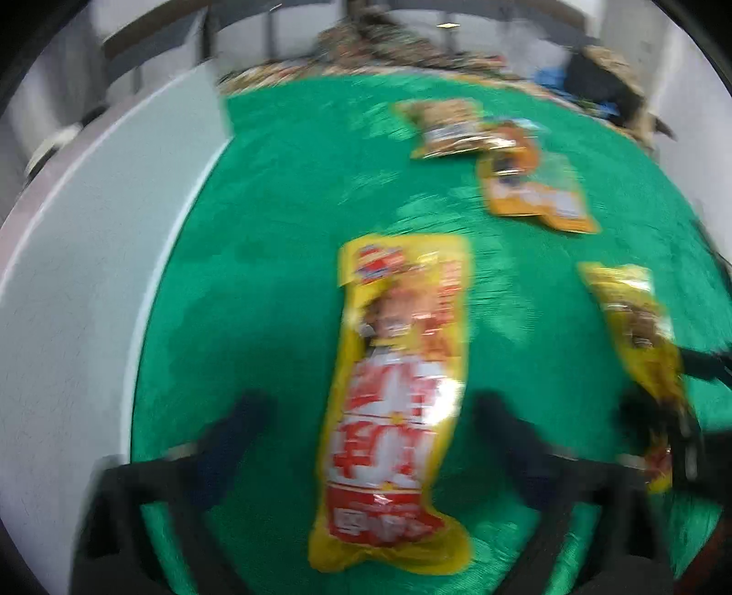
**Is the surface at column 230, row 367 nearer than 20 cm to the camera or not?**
yes

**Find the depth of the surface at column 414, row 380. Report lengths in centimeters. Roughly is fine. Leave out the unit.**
10

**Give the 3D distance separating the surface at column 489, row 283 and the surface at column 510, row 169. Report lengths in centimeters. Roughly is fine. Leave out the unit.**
12

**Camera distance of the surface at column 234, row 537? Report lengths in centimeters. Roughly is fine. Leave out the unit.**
8

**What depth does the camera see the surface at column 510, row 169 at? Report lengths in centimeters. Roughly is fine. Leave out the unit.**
19

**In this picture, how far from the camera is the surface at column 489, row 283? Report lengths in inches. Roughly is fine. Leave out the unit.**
6

